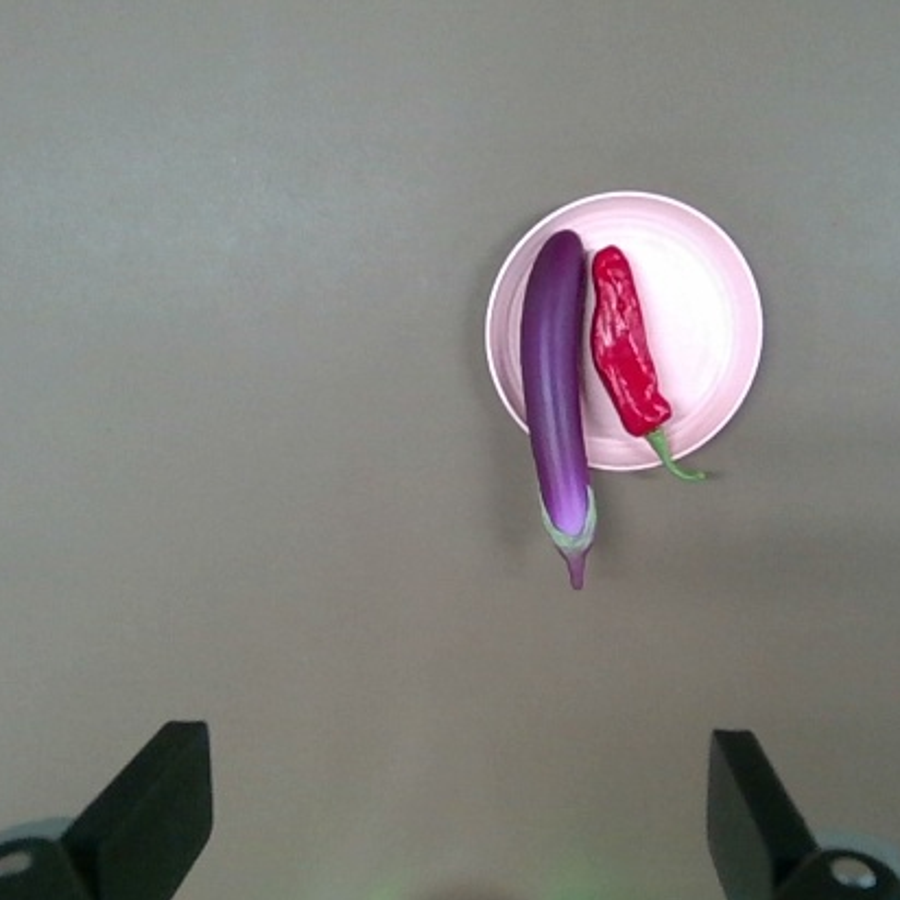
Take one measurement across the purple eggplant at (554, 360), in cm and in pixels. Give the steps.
Actual span ≈ 22.1 cm
Edges: (550, 237), (562, 556)
Span in the image = sqrt((562 - 550)^2 + (556 - 237)^2) = 319 px
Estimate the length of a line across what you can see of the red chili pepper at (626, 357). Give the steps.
Actual span ≈ 15.9 cm
Edges: (592, 259), (666, 469)
Span in the image = sqrt((666 - 592)^2 + (469 - 259)^2) = 223 px
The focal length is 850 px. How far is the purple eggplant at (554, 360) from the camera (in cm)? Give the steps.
Depth = focal length * actual span / span in the image = 850 * 22.1 / 319 = 58.9 cm
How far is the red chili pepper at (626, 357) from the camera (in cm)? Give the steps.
Depth = focal length * actual span / span in the image = 850 * 15.9 / 223 = 60.6 cm
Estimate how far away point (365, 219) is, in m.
0.620
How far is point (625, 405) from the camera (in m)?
0.597
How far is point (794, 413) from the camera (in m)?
0.646
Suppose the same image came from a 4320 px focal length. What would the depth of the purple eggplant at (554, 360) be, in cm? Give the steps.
Depth = focal length * actual span / span in the image = 4320 * 22.1 / 319 = 299.3 cm
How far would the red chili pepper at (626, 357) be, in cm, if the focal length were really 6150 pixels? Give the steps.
Depth = focal length * actual span / span in the image = 6150 * 15.9 / 223 = 438.5 cm
